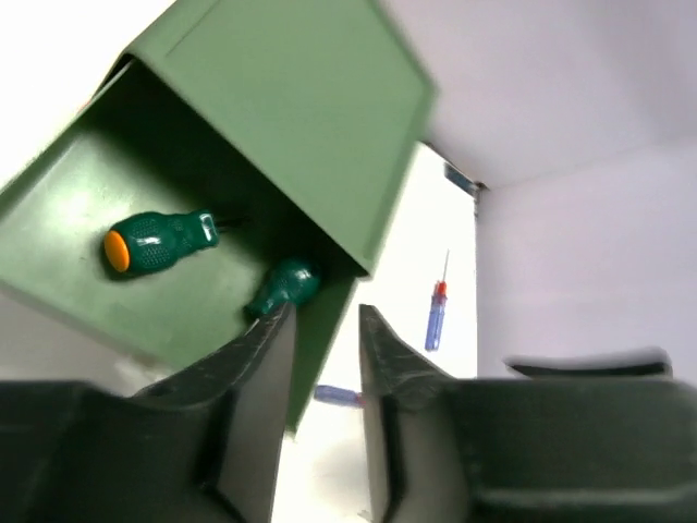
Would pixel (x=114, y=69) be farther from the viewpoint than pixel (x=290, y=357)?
yes
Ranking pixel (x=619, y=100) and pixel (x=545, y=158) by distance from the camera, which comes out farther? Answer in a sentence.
Between pixel (x=619, y=100) and pixel (x=545, y=158), the one lying at greater depth is pixel (x=545, y=158).
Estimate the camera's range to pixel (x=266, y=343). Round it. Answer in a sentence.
Measured from the camera, pixel (x=266, y=343) is 4 inches away.
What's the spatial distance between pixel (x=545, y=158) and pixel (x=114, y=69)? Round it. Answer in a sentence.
The vector from pixel (x=545, y=158) to pixel (x=114, y=69) has a length of 31 inches.
